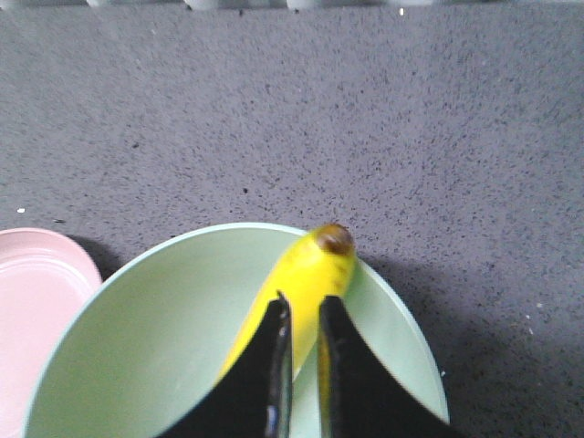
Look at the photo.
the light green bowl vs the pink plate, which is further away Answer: pink plate
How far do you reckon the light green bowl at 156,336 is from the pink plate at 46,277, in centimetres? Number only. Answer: 14.5
